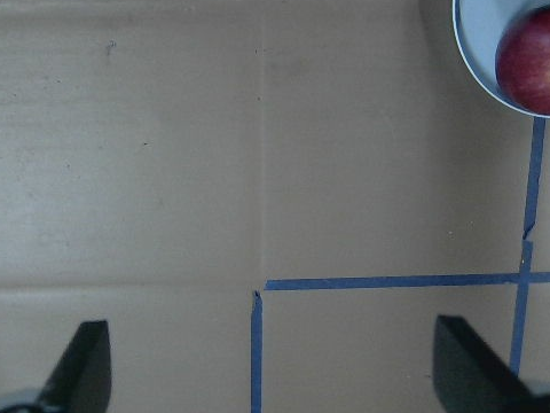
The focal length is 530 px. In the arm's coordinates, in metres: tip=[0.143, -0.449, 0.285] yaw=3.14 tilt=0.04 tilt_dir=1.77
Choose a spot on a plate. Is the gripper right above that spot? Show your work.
Plate: pixel (485, 4)
Spot straight below the gripper: (242, 164)
Error right in the picture: about 0.193 m
Error up in the picture: about 0.125 m
Picture right, in the arm's axes = (cos(yaw), sin(yaw)) = (cos(3.14), sin(3.14)) = (-1.000, 0.002)
Picture up, in the arm's axes = (-sin(yaw), cos(yaw)) = (-0.002, -1.000)
Move = error right * picture right + error up * picture up = 0.193 * (-1.000, 0.002) + 0.125 * (-0.002, -1.000) = (-0.193, -0.125) m
Target = tip + move = (0.143, -0.449) + (-0.193, -0.125) = (-0.050, -0.574) m
Distance to move = sqrt((-0.193)^2 + (-0.125)^2) = 0.230 m
Lined up (within 0.02 m)? 0.230 >= 0.02, so no
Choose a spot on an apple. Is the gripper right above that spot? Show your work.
Apple: pixel (545, 47)
Spot straight below the gripper: (242, 164)
Error right in the picture: about 0.211 m
Error up in the picture: about 0.089 m
Picture right, in the arm's axes = (cos(yaw), sin(yaw)) = (cos(3.14), sin(3.14)) = (-1.000, 0.002)
Picture up, in the arm's axes = (-sin(yaw), cos(yaw)) = (-0.002, -1.000)
Move = error right * picture right + error up * picture up = 0.211 * (-1.000, 0.002) + 0.089 * (-0.002, -1.000) = (-0.211, -0.089) m
Target = tip + move = (0.143, -0.449) + (-0.211, -0.089) = (-0.068, -0.538) m
Distance to move = sqrt((-0.211)^2 + (-0.089)^2) = 0.229 m
Lined up (within 0.02 m)? 0.229 >= 0.02, so no
